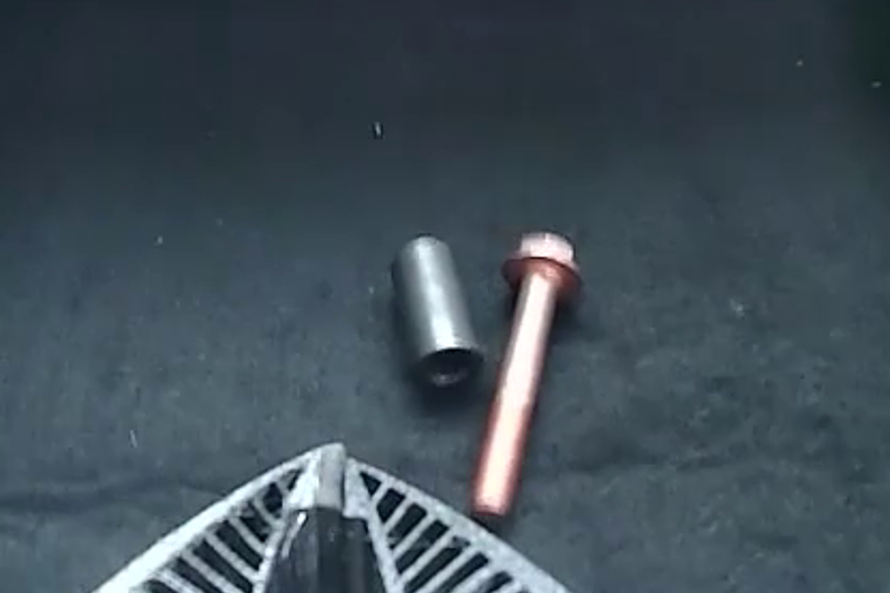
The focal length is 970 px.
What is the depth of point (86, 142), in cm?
28.9
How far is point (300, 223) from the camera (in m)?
0.271
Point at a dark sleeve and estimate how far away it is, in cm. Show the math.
Position in the image: (437, 313)
Opposite edges: (409, 239), (452, 383)
Apparent span = sqrt((452 - 409)^2 + (383 - 239)^2) = 150 px
Actual span: about 3.9 cm
Distance = focal length * actual span / apparent span = 970 * 3.9 / 150 = 25.2 cm
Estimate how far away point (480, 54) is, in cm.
32.0
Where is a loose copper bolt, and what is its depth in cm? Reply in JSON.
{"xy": [516, 371], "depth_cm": 23.4}
